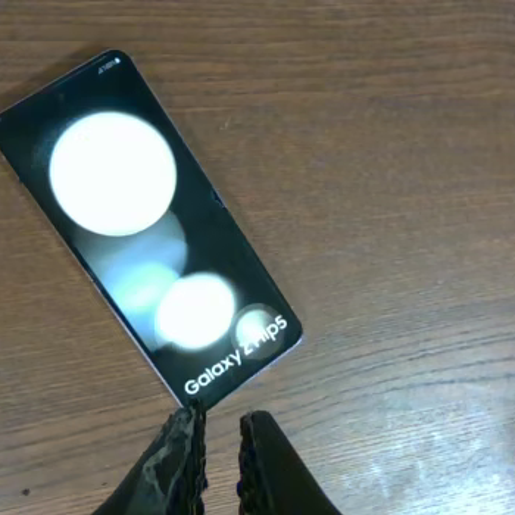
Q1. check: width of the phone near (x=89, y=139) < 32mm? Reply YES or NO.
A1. NO

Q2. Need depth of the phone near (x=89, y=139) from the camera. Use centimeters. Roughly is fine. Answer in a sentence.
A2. The distance between the lens and the phone near (x=89, y=139) is 21cm.

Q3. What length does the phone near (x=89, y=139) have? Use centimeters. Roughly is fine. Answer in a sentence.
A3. The physical length of the phone near (x=89, y=139) comes to roughly 16cm.

